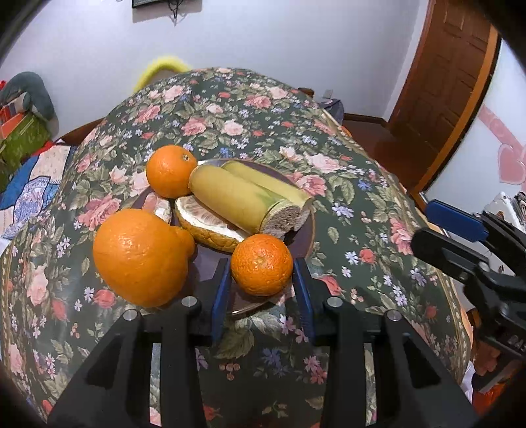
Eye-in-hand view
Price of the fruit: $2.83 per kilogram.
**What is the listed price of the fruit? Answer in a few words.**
$2.83 per kilogram

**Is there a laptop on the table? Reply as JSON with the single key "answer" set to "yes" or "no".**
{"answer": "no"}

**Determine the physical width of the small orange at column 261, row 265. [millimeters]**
36

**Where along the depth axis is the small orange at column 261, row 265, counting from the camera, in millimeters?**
104

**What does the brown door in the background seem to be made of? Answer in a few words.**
Wood

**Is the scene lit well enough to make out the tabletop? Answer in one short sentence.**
Yes, the lighting is bright enough to see the tabletop clearly.

